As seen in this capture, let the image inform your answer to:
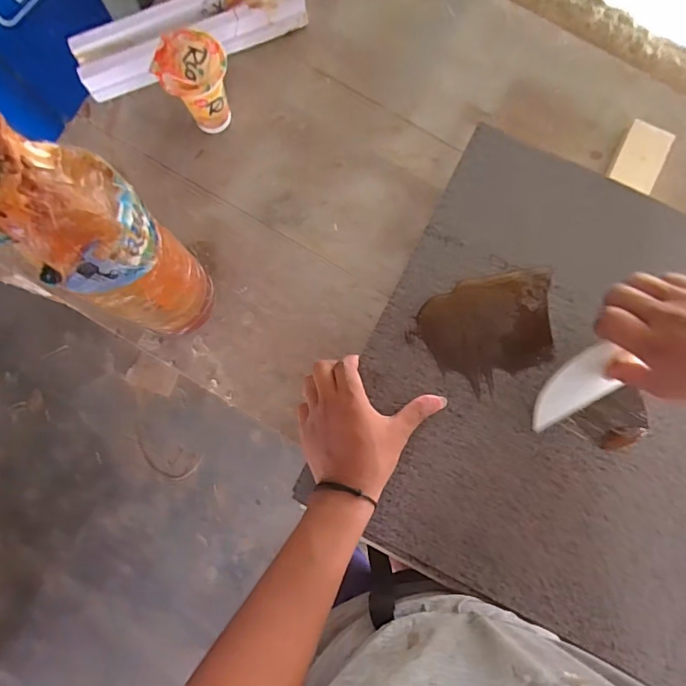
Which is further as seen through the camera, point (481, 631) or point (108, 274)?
point (481, 631)

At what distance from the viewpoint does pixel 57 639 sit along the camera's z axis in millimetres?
1230

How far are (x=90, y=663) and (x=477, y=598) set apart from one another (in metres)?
1.313

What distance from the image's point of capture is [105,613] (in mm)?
1240

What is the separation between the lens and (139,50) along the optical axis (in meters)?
0.546

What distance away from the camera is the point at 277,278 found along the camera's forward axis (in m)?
0.538

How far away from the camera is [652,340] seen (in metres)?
0.332

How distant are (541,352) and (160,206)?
449 millimetres

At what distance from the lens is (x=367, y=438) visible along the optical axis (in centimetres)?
39.4

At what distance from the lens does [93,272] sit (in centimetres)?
28.3

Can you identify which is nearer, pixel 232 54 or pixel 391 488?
pixel 391 488

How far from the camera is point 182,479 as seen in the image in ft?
4.240

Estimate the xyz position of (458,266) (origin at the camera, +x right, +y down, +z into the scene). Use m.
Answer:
(0.117, -0.077, 0.460)

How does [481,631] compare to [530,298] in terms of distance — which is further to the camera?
[530,298]

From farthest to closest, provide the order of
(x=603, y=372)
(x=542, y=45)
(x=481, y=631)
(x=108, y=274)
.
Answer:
(x=542, y=45) > (x=603, y=372) > (x=481, y=631) > (x=108, y=274)

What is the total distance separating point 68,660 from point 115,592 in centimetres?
21.0

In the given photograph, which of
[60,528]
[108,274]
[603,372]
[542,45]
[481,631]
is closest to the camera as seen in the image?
[108,274]

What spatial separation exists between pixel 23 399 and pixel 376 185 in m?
1.303

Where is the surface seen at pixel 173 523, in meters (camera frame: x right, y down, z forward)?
(-0.471, 0.502, 1.276)

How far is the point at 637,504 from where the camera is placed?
432 mm

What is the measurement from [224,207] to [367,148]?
0.602 feet

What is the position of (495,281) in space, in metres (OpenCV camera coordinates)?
(0.152, -0.061, 0.455)

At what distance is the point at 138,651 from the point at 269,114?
4.544ft
